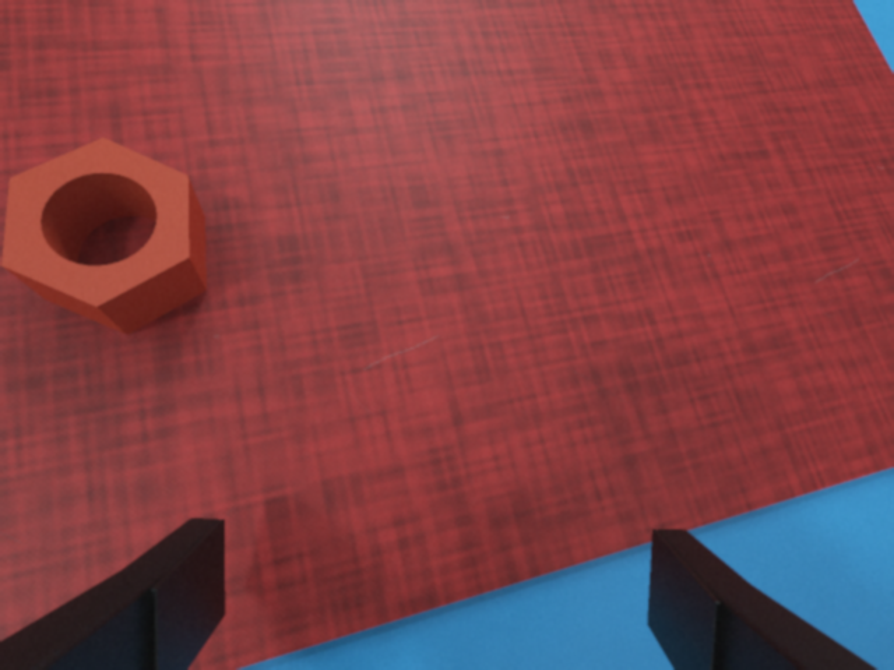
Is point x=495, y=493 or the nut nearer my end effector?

point x=495, y=493

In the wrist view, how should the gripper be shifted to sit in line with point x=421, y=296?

0.006 m to the left and 0.055 m up

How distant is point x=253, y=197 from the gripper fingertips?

0.114 m

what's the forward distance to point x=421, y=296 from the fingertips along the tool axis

0.053 m

